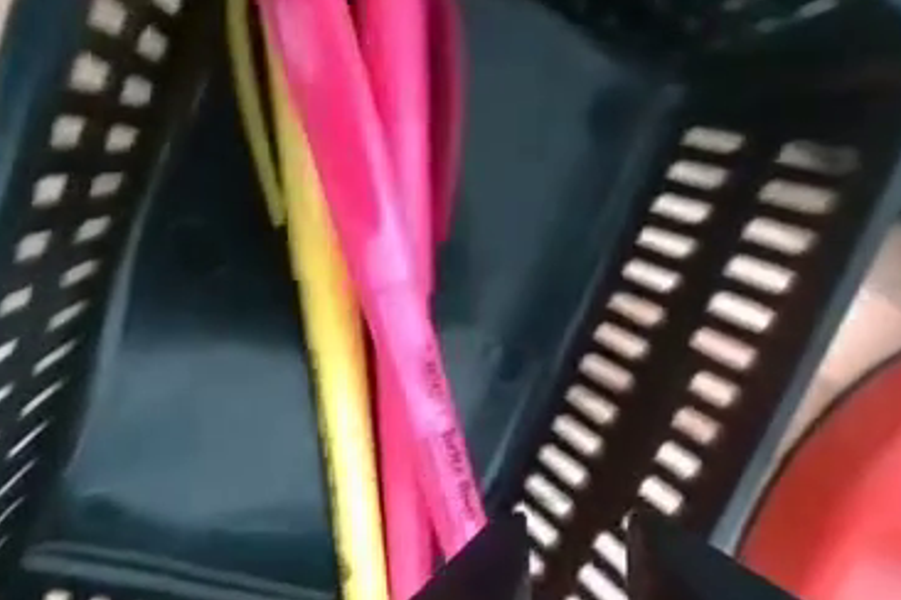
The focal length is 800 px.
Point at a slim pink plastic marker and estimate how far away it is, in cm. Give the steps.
Position in the image: (304, 11)
Endpoints: (348, 262), (411, 241)
Size in pixels = √((411 - 348)² + (262 - 241)²) = 66 px
Real size ≈ 1.0 cm
Depth = focal length × real size / size in pixels = 800 × 1.0 / 66 = 12.1 cm
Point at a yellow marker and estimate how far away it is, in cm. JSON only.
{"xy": [333, 320], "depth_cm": 13.8}
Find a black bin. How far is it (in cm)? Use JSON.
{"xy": [97, 564], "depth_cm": 14.6}
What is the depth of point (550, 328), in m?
0.163
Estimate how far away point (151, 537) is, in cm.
14.9
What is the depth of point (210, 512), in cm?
15.2
